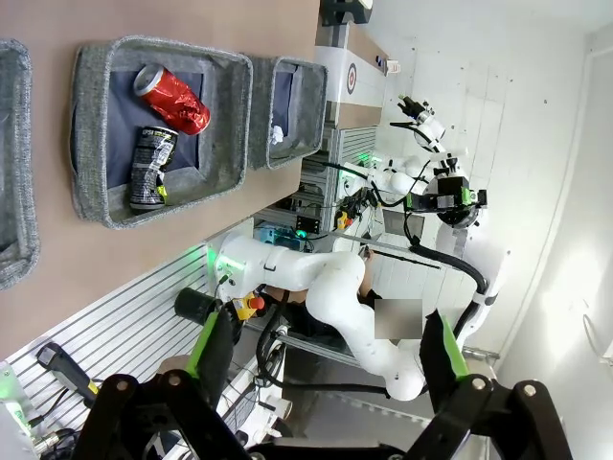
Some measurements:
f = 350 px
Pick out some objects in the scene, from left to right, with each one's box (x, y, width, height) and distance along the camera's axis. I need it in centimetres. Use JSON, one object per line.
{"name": "gray fabric basket", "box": [71, 35, 182, 193], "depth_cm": 52.8}
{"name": "black soda can", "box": [130, 126, 48, 86], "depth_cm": 41.7}
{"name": "red crushed can", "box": [133, 64, 77, 71], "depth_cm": 41.1}
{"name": "red emergency stop button", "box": [248, 297, 17, 13], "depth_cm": 107.4}
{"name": "gray fabric basket", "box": [249, 56, 79, 114], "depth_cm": 84.9}

